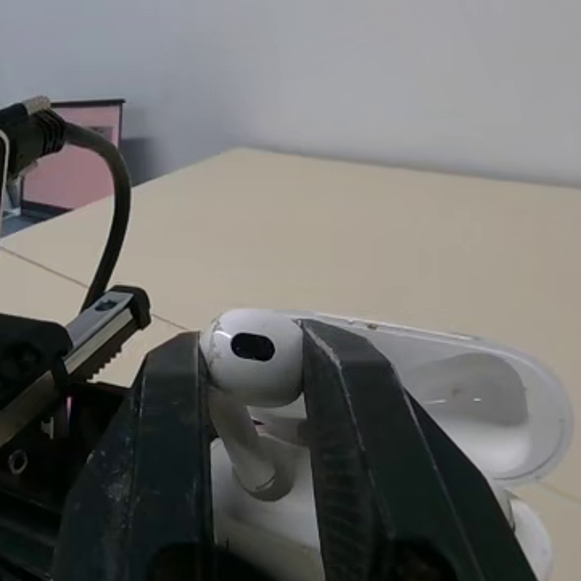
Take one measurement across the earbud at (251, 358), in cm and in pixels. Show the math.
Real size ≈ 1.5 cm
Edge pixels: (251, 309), (251, 404)
Apparent size = 404 - 309 = 95 px
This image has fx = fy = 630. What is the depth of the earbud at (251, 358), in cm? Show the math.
Depth = focal length * real size / apparent size = 630 * 1.5 / 95 = 9.9 cm
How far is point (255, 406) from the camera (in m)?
0.097
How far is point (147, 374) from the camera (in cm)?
8.0
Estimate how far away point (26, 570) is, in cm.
11.2
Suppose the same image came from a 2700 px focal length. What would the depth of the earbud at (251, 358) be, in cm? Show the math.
Depth = focal length * real size / apparent size = 2700 * 1.5 / 95 = 42.6 cm
